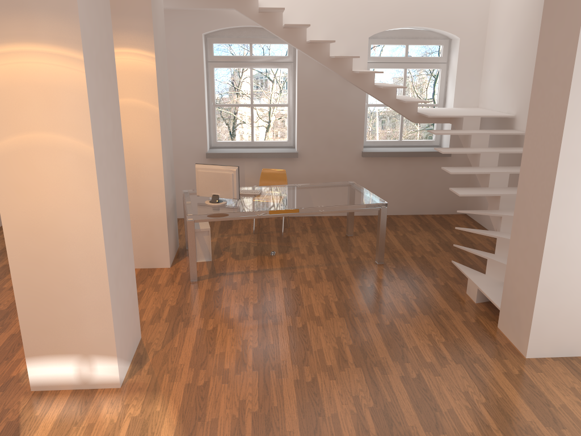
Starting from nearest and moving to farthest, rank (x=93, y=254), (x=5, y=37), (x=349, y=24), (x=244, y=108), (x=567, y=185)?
(x=5, y=37)
(x=93, y=254)
(x=567, y=185)
(x=349, y=24)
(x=244, y=108)

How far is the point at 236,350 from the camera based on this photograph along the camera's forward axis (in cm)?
414

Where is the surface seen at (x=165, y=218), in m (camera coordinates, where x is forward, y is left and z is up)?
(5.60, 1.39, 0.00)

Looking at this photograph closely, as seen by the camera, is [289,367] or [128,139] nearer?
[289,367]

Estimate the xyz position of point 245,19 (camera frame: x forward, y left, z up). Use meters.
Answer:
(6.83, 0.61, 2.69)

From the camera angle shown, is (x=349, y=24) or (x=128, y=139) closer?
(x=128, y=139)

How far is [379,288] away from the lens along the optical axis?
17.3 feet

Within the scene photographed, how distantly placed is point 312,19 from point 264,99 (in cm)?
250

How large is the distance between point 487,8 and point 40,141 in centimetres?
628

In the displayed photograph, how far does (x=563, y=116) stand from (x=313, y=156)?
4251 millimetres

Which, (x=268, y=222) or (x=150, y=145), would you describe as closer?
(x=150, y=145)

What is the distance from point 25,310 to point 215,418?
149 cm

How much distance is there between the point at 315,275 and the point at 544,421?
2.76 m

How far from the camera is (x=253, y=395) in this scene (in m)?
3.58

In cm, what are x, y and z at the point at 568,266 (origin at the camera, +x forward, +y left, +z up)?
(383, -212, -37)

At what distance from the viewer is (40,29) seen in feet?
9.57

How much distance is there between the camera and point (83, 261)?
3352mm

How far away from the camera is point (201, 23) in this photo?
681 cm

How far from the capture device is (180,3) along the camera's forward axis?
6106 millimetres

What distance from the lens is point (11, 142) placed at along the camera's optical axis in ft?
10.1

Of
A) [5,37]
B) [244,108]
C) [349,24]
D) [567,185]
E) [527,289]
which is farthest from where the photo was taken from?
[244,108]

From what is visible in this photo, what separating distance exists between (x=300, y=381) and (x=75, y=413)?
1.57 metres
